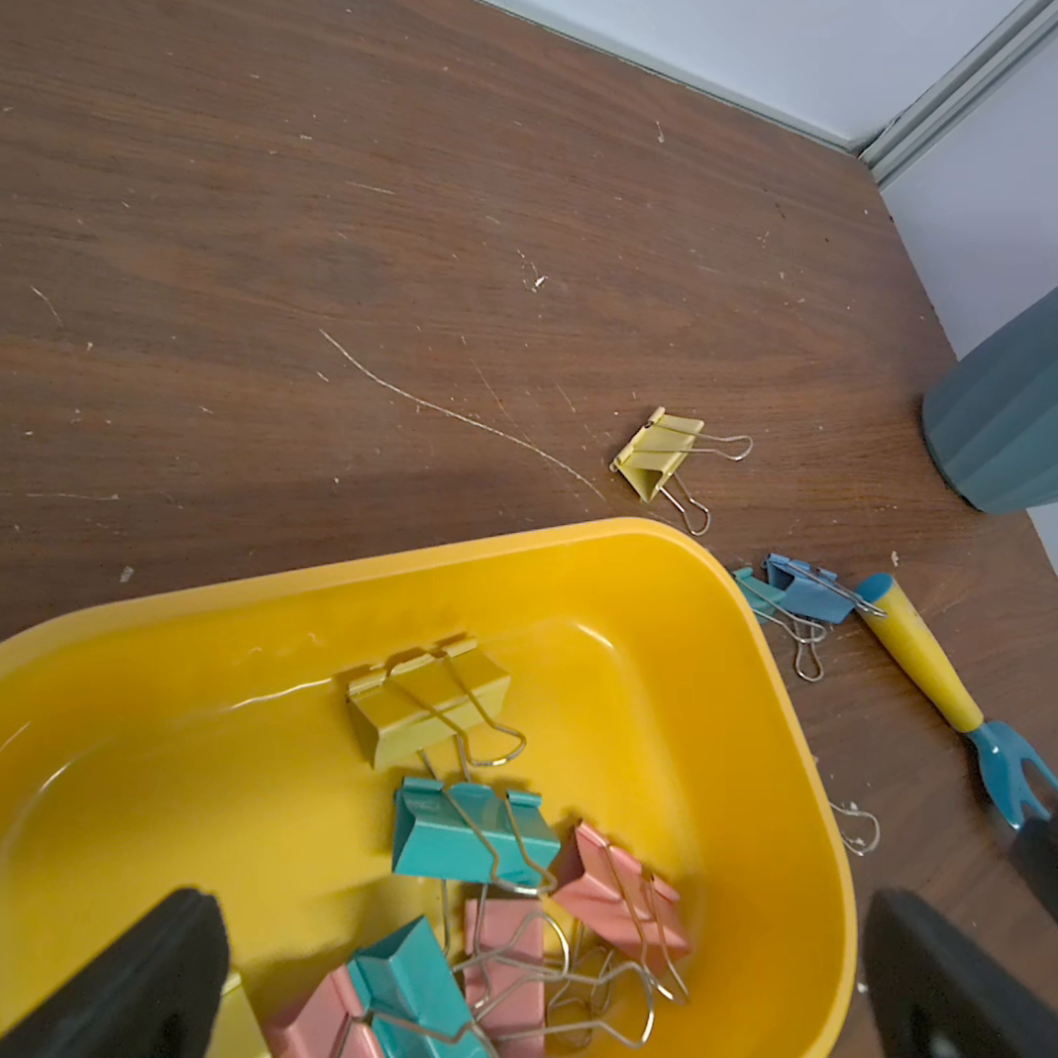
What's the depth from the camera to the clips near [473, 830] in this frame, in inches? 8.3 in.
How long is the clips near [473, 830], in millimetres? 55 mm, roughly.
